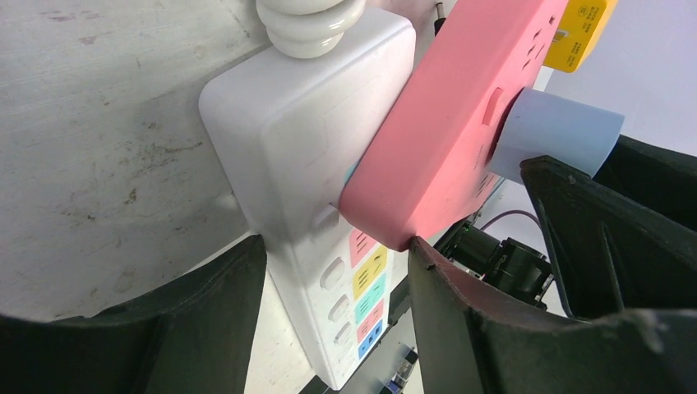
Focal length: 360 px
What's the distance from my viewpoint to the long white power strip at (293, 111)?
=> Approximately 9.9cm.
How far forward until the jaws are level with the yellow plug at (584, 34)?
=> Approximately 20.7cm.
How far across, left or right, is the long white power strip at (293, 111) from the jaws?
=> Left: 1.0cm.
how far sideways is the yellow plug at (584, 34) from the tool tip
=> Right: 19.6cm.
